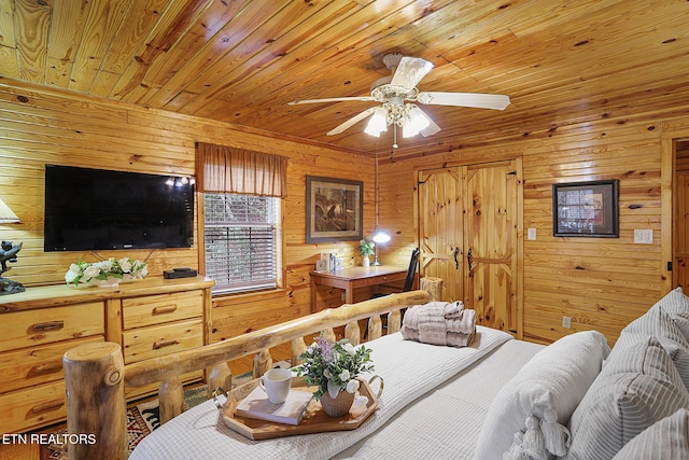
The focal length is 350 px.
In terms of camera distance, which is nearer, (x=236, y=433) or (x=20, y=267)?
(x=236, y=433)

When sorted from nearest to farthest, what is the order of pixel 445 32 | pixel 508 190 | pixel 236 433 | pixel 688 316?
1. pixel 236 433
2. pixel 688 316
3. pixel 445 32
4. pixel 508 190

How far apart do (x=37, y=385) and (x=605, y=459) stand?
10.0 ft

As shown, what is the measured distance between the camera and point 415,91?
2254mm

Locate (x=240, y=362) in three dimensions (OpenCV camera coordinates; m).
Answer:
(-1.04, 1.33, 3.55)

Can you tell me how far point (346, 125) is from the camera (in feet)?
8.69

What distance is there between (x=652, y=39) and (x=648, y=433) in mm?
2344

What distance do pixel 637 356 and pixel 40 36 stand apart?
10.1 ft

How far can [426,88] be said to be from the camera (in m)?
2.78

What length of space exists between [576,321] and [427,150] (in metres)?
2.62

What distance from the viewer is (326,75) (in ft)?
8.23

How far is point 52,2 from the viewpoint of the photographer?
170cm

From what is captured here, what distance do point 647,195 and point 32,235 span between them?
512 cm

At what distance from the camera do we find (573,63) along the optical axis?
7.69 ft

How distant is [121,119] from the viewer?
3.04 meters

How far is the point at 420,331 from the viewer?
2084mm

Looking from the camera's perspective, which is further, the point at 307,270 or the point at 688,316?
the point at 307,270

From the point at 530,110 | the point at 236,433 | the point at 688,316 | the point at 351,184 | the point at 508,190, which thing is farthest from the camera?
the point at 351,184

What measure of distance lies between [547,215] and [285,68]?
10.1 ft

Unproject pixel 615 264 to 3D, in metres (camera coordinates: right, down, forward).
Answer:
(2.58, 0.33, 3.38)

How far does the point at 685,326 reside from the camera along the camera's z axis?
147 centimetres

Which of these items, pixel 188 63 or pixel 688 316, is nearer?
pixel 688 316

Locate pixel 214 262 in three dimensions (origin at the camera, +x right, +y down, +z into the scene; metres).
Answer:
(-1.36, 0.34, 3.71)
